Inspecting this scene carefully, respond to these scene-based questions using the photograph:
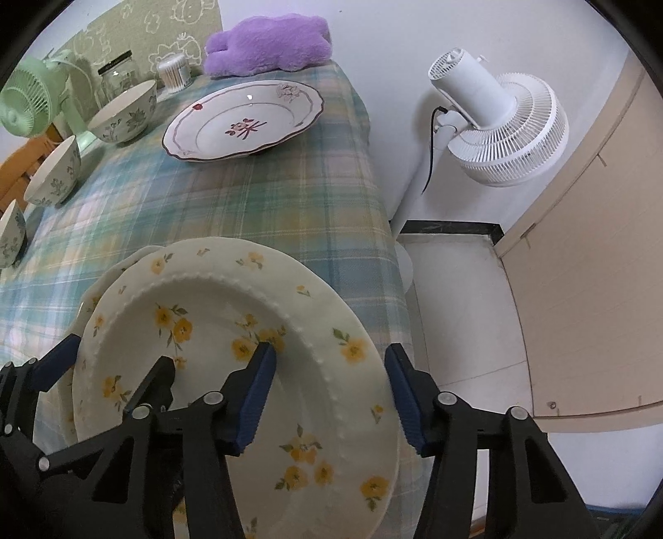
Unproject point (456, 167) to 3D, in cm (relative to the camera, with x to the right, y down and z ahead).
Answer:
(41.2, -37.7, 69.5)

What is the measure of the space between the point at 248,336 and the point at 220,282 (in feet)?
0.106

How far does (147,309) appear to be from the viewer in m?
0.124

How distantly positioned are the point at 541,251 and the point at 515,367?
19.57 inches

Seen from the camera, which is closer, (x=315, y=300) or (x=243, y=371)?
(x=243, y=371)

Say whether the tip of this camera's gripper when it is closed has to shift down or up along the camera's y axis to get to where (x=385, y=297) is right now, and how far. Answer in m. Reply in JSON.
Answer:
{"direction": "up", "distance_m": 0.028}

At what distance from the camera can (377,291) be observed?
0.559 ft

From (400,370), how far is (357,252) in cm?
10.4

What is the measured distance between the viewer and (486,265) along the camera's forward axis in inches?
40.09

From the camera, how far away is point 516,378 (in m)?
0.815

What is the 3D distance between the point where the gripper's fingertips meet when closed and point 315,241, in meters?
0.087

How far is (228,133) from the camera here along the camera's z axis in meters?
0.234

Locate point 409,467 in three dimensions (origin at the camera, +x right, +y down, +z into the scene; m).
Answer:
(0.051, 0.116, 0.125)

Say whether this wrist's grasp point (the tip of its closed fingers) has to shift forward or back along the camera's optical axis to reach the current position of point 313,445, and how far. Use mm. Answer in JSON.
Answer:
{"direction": "back", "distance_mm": 21}

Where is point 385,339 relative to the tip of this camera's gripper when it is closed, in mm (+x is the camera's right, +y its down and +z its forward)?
(35, -1, 29)

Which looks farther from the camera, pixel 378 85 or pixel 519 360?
pixel 519 360

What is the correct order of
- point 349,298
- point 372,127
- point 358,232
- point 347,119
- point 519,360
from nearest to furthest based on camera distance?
1. point 349,298
2. point 358,232
3. point 347,119
4. point 372,127
5. point 519,360

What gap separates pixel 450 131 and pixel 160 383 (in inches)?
21.93

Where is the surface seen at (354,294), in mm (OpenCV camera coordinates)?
(17, 7, 169)

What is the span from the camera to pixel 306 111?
221mm

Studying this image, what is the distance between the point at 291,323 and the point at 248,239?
9.9 centimetres

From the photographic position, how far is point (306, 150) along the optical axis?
22.7 centimetres

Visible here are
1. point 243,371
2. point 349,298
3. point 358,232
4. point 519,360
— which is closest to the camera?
point 243,371

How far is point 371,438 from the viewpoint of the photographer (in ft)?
0.301

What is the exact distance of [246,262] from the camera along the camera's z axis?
0.124 meters

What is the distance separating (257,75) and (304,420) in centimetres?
48.9

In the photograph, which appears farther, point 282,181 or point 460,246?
point 460,246
